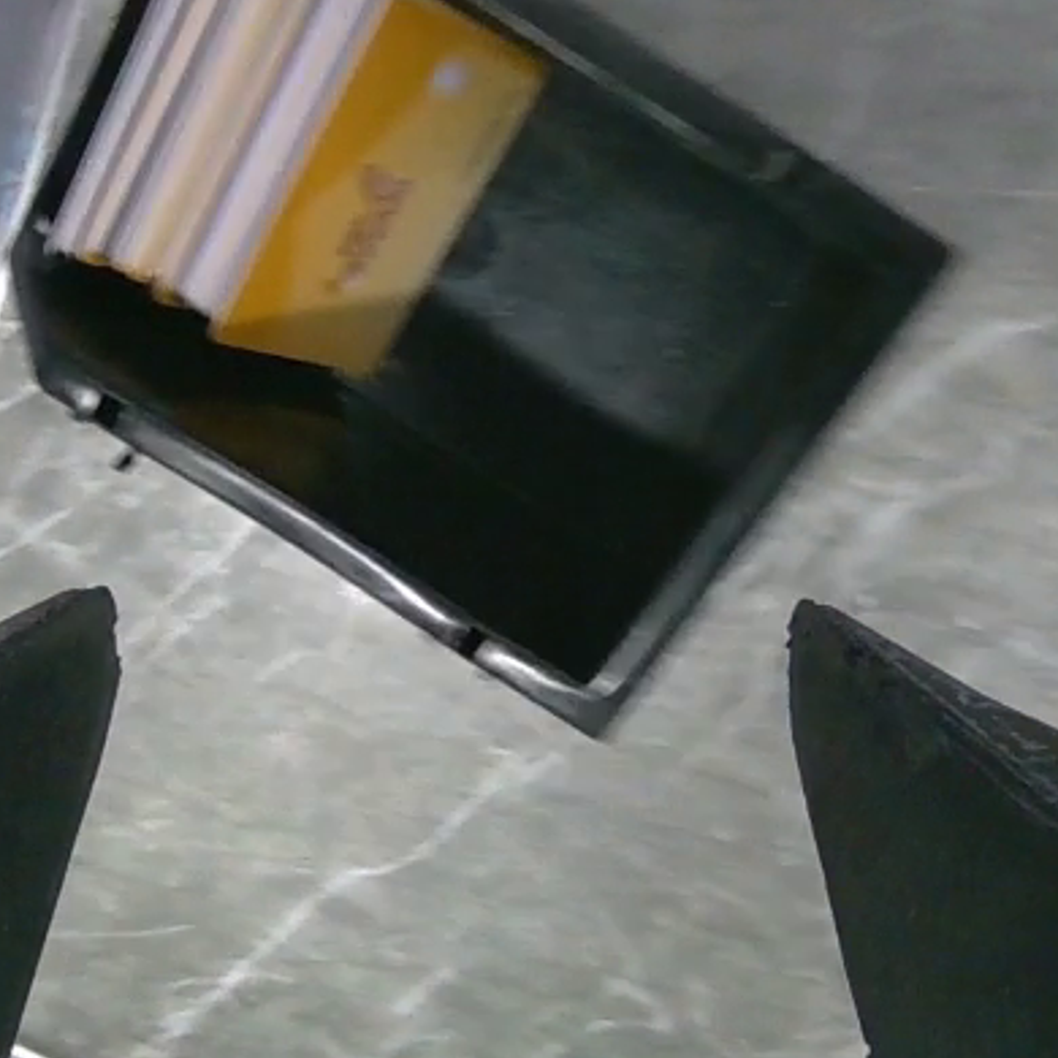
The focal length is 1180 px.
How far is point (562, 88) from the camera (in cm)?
28.2
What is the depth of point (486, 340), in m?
0.303
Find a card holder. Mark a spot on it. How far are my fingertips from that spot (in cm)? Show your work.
Where the fingertips would meet: at (448, 620), depth ≈ 14.9 cm
Card holder: at (527, 481), depth ≈ 31.1 cm
Forward = object depth - fingertip depth = 31.1 - 14.9 = 16.2 cm
Right of the fingertips ≈ 1.4 cm
Down from the fingertips ≈ -1.8 cm
Distance = √(forward² + right² + down²) = √(16.2² + 1.4² + (-1.8)²) = 16.4 cm
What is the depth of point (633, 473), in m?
0.306
